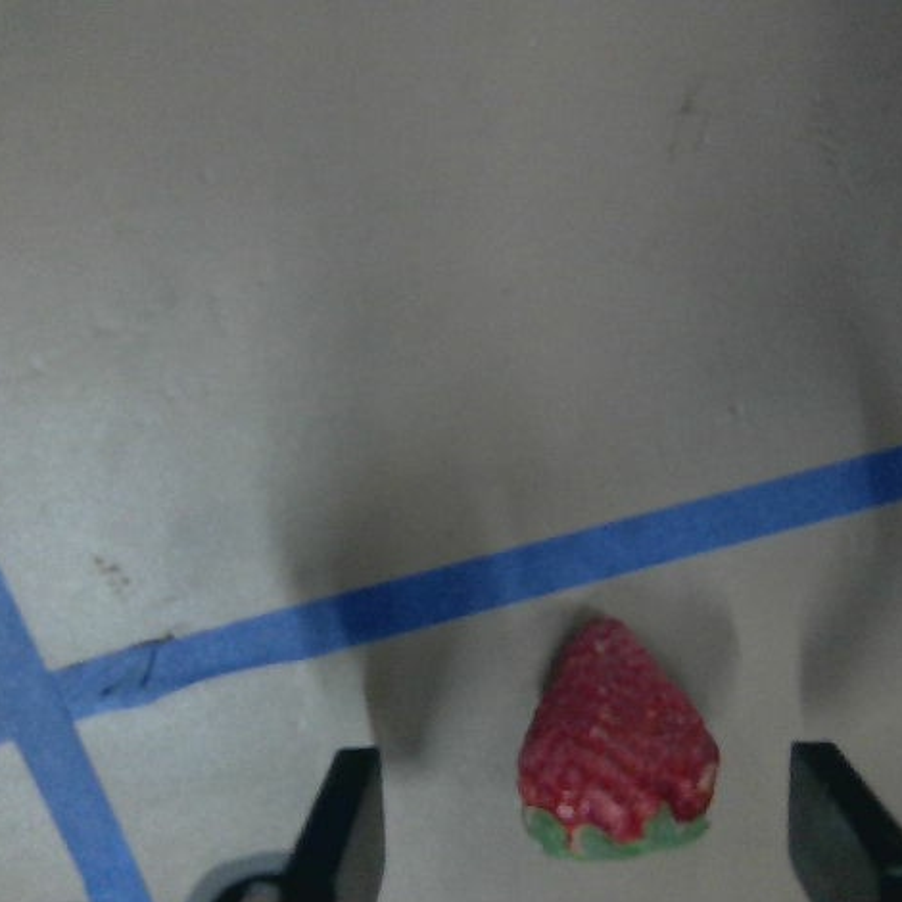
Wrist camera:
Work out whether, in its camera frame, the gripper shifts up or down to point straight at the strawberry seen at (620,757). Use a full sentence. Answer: For the fingers to point right at the strawberry seen at (620,757), the wrist-cam view says move up.
